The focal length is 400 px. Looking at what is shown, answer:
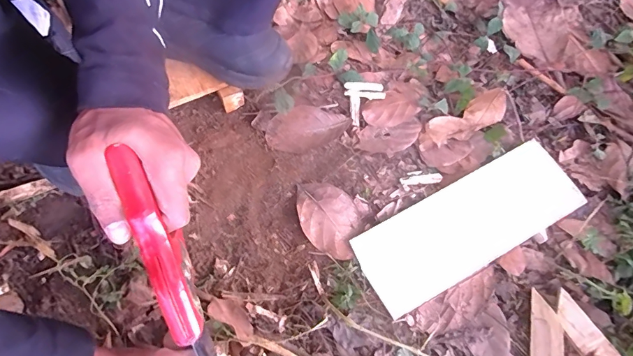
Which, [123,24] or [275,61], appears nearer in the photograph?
[123,24]

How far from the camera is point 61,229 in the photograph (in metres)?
0.520

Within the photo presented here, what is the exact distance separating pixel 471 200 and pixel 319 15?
37.7 centimetres

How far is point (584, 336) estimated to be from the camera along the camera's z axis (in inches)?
18.34

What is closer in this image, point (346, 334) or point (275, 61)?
point (346, 334)

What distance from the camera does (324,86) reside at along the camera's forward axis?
2.006 ft

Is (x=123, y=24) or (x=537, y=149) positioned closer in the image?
(x=123, y=24)

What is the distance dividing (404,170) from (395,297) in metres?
0.175

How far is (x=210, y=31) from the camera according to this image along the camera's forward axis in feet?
1.651

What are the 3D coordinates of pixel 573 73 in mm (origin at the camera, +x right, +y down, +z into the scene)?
(404, -164, 631)

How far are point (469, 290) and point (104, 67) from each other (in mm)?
455

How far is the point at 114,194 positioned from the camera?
0.263m

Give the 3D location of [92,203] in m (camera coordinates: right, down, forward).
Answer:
(-0.144, 0.016, 0.258)

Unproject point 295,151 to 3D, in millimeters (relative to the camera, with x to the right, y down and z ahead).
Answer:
(-31, -39, 578)

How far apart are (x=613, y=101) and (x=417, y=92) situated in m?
0.294

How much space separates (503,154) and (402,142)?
140mm

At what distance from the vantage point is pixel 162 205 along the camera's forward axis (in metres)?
0.268

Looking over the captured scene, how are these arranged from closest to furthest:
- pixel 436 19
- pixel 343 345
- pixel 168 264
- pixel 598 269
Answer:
pixel 168 264, pixel 343 345, pixel 598 269, pixel 436 19

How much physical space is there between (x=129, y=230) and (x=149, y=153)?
53 millimetres

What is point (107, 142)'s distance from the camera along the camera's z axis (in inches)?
10.30

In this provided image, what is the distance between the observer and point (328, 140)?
1.905 feet

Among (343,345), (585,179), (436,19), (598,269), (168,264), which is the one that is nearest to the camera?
(168,264)

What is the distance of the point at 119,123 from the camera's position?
0.266 m
